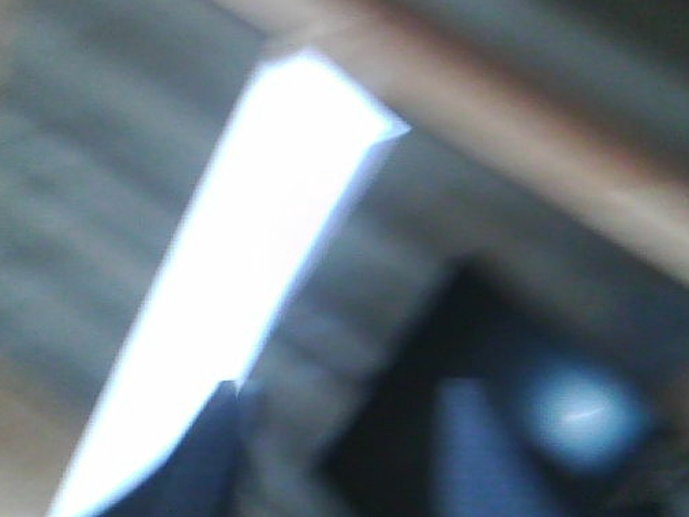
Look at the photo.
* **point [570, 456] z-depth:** 552 mm.
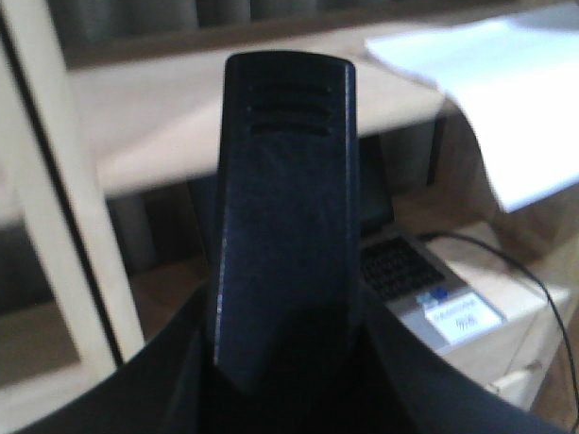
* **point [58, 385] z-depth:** 537 mm.
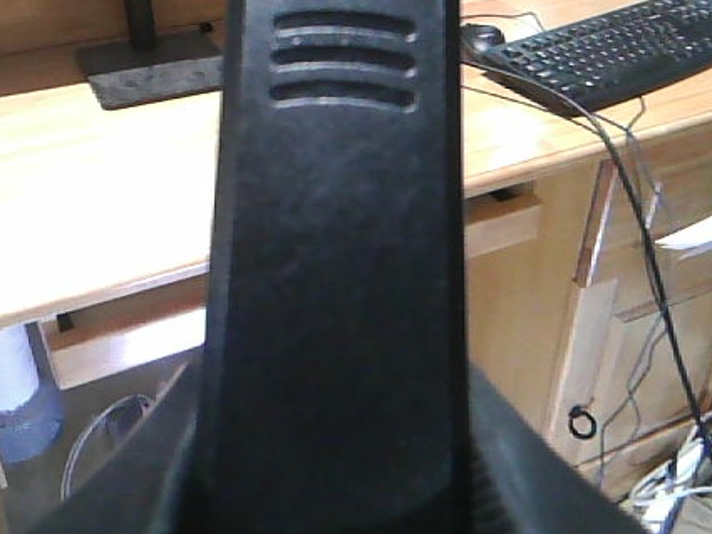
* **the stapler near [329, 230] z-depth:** 104 mm.
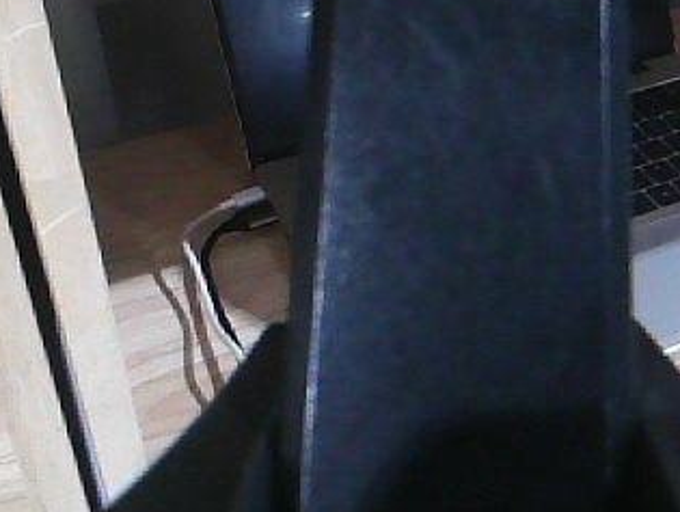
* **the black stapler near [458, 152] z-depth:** 90 mm.
